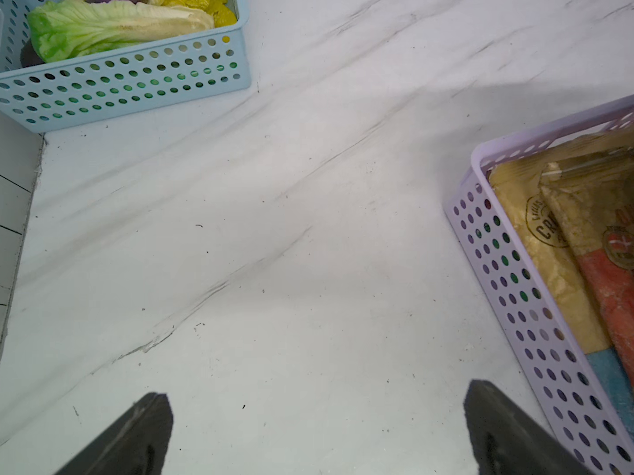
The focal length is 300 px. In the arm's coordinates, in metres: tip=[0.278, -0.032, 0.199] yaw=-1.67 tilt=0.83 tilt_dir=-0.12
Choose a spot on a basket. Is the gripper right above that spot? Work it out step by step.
Basket: pixel (513, 289)
Spot straight below the gripper: (293, 369)
Gap right in the picture: about 0.180 m
Gap up in the picture: about 0.058 m
Picture right, in the arm's axes = (cos(yaw), sin(yaw)) = (cos(-1.67), sin(-1.67)) = (-0.099, -0.995)
Picture up, in the arm's axes = (-sin(yaw), cos(yaw)) = (0.995, -0.099)
Move = gap right * picture right + gap up * picture up = 0.180 * (-0.099, -0.995) + 0.058 * (0.995, -0.099) = (0.040, -0.185) m
New position = tip + move = (0.278, -0.032) + (0.040, -0.185) = (0.318, -0.217) m
Length of the move = sqrt(0.040^2 + (-0.185)^2) = 0.189 m
Lined up (within 0.02 m)? 0.189 >= 0.02, so no
